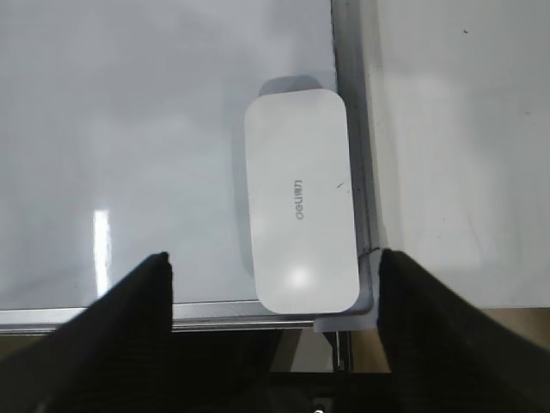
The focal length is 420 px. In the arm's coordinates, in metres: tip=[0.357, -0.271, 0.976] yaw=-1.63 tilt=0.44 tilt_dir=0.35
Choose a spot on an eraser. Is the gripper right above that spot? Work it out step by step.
Eraser: at (301, 214)
Where the gripper would land: (308, 228)
Offset right in the picture ≈ -0.004 m
Offset up in the picture ≈ 0.008 m
Picture right, in the arm's axes = (cos(yaw), sin(yaw)) = (cos(-1.63), sin(-1.63)) = (-0.059, -0.998)
Picture up, in the arm's axes = (-sin(yaw), cos(yaw)) = (0.998, -0.059)
Move = offset right × picture right + offset up × picture up = -0.004 × (-0.059, -0.998) + 0.008 × (0.998, -0.059) = (0.008, 0.004) m
New position = tip + move = (0.357, -0.271) + (0.008, 0.004) = (0.365, -0.267) m
Distance to move = √(0.008² + 0.004²) = 0.009 m
Lined up (within 0.02 m)? 0.009 < 0.02, so yes
